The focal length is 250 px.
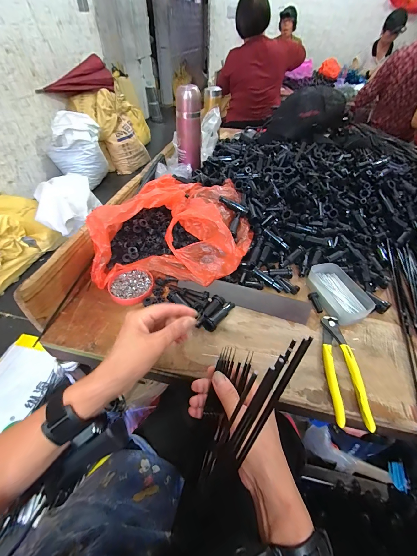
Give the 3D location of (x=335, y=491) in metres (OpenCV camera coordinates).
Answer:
(0.375, 0.630, 0.729)

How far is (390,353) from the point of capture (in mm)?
398

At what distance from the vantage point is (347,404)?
341 millimetres

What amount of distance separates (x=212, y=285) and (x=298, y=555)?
33.9cm

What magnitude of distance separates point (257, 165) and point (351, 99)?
1.971 m

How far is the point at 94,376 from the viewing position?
0.903 ft

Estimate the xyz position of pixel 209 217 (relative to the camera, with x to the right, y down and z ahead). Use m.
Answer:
(0.002, -0.112, 0.457)

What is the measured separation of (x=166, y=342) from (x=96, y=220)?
10.03 inches

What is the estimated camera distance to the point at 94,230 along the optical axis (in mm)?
429

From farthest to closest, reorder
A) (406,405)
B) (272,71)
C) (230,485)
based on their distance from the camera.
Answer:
(272,71) > (230,485) > (406,405)

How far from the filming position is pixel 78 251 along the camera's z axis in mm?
448

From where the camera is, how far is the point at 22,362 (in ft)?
3.781

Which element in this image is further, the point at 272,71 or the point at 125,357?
the point at 272,71

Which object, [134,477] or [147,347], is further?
[134,477]

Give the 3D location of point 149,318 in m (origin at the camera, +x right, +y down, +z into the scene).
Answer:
(-0.072, 0.050, 0.306)

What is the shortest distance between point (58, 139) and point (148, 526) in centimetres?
261.8

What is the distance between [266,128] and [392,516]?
3.789 ft

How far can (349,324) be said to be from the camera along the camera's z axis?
427 mm

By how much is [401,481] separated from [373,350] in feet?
1.994

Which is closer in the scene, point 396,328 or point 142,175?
point 396,328

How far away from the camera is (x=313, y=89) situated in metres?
0.650

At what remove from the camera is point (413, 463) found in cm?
68.0

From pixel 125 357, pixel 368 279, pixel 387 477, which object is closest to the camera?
pixel 125 357
